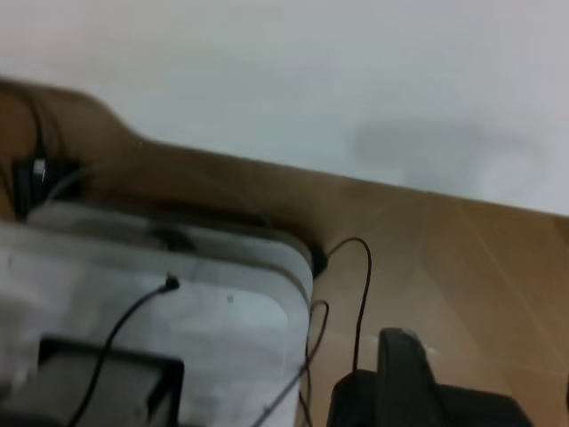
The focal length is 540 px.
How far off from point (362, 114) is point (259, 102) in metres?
0.08

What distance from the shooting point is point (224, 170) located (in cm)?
108.2

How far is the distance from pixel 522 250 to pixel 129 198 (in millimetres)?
802

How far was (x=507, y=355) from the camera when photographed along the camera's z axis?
1.15 m

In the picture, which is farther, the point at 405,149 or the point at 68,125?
the point at 68,125

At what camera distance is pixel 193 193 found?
109.5 centimetres

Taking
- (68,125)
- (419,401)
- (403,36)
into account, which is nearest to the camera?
(419,401)

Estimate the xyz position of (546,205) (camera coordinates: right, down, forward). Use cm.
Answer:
(19.6, -0.9, 40.2)

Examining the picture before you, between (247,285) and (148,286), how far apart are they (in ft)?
0.41

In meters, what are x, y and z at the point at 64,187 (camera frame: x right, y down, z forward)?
(-0.433, -0.063, 1.096)

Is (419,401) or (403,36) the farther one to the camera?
(403,36)

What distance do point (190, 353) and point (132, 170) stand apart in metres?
0.51

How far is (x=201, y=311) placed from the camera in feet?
2.29

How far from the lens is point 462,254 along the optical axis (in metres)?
1.11

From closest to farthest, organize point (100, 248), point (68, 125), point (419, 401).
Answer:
point (419, 401)
point (100, 248)
point (68, 125)

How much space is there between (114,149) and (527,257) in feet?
2.82

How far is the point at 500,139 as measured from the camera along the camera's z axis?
0.40m

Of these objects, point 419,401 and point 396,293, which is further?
point 396,293

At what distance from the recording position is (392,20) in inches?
15.22

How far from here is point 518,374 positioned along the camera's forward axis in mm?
1156

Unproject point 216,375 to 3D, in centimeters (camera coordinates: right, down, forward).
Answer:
(-8.3, 20.6, 71.0)

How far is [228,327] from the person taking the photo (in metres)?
0.70

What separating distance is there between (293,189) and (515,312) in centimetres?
52.6
